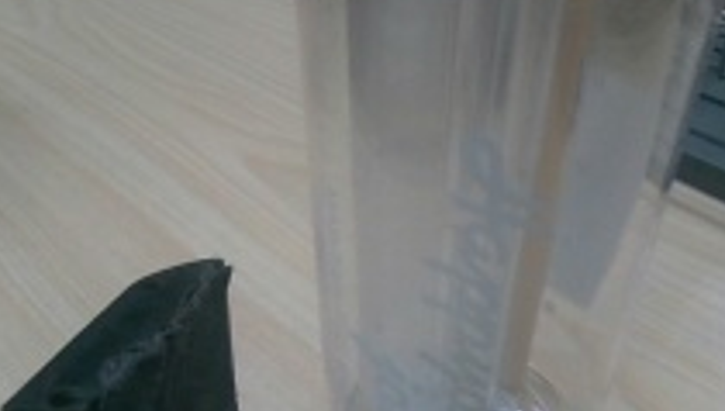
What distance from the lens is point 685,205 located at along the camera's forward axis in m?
0.303

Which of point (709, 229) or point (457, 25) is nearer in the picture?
point (457, 25)

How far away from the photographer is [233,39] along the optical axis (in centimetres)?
43.9

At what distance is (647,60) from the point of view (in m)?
0.116

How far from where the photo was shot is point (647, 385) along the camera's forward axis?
22.2 cm

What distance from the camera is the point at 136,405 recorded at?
0.072m

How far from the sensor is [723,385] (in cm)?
22.1

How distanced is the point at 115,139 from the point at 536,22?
10.65 inches

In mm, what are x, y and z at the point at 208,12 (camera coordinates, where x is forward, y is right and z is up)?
(475, -92, 117)

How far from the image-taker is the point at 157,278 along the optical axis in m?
0.092

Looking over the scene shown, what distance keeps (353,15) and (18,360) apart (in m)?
0.170

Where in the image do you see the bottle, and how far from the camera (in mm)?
(509, 184), 124 mm

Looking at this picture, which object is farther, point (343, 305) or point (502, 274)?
point (343, 305)

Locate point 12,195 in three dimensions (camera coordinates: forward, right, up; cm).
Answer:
(30.7, -13.6, 0.4)

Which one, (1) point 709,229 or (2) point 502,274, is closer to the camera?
(2) point 502,274

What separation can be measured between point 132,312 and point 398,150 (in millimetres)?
57

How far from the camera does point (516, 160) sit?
12.2cm

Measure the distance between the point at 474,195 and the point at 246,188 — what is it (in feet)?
0.649
